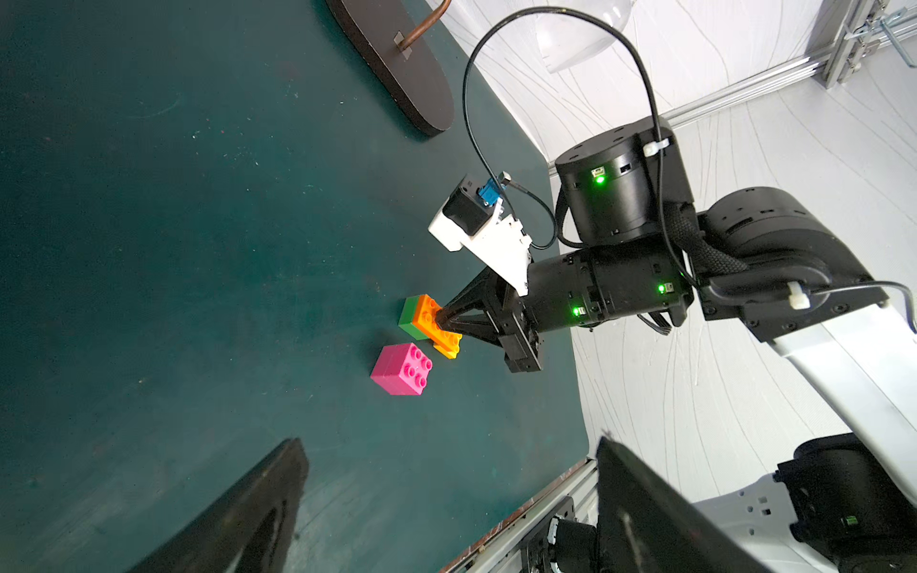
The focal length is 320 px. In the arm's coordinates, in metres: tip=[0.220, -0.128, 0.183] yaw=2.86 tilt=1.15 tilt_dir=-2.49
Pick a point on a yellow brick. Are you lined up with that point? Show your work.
Yellow brick: pixel (449, 352)
Spot straight below the gripper: (223, 430)
Offset right in the image ≈ 0.200 m
Offset up in the image ≈ 0.064 m
Image right, in the arm's axes = (cos(yaw), sin(yaw)) = (cos(2.86), sin(2.86)) = (-0.961, 0.278)
Image up, in the arm's axes = (-sin(yaw), cos(yaw)) = (-0.278, -0.961)
Move = offset right × image right + offset up × image up = 0.200 × (-0.961, 0.278) + 0.064 × (-0.278, -0.961) = (-0.210, -0.006) m
New position = tip + move = (0.220, -0.128) + (-0.210, -0.006) = (0.010, -0.134) m
Length of the move = √((-0.210)² + (-0.006)²) = 0.210 m
Lined up (within 0.02 m)? 0.210 ≥ 0.02, so no
